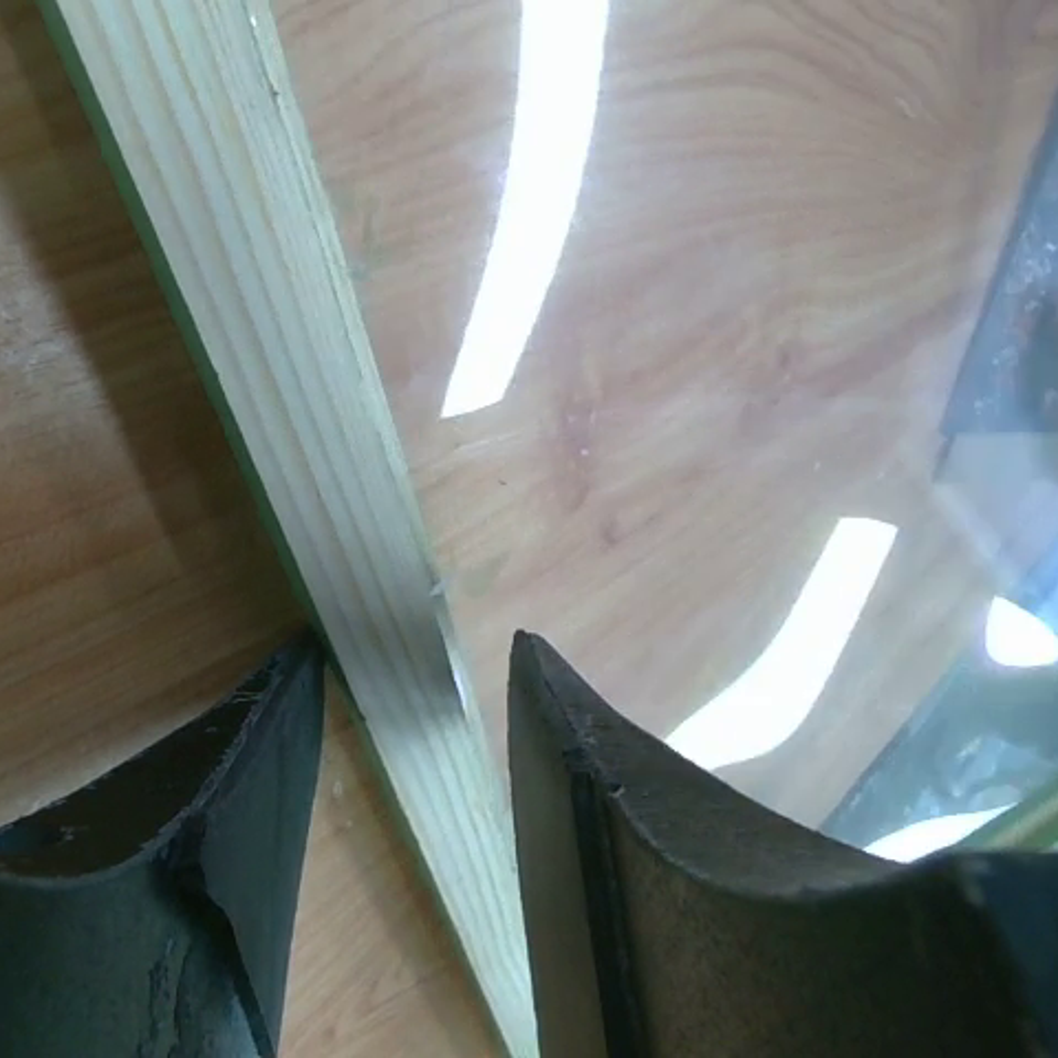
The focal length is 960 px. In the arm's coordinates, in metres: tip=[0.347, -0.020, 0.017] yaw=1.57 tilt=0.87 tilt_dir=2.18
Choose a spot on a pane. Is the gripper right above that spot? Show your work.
Pane: at (845, 281)
Spot straight below the gripper: (380, 633)
Offset right in the picture ≈ 0.178 m
Offset up in the picture ≈ 0.035 m
Picture right, in the arm's axes = (cos(yaw), sin(yaw)) = (cos(1.57), sin(1.57)) = (0.001, 1.000)
Picture up, in the arm's axes = (-sin(yaw), cos(yaw)) = (-1.000, 0.001)
Move = offset right * picture right + offset up * picture up = 0.178 * (0.001, 1.000) + 0.035 * (-1.000, 0.001) = (-0.035, 0.178) m
Target = tip + move = (0.347, -0.020) + (-0.035, 0.178) = (0.312, 0.158) m
Length of the move = sqrt((-0.035)^2 + 0.178^2) = 0.181 m
Lined up (within 0.02 m)? 0.181 >= 0.02, so no
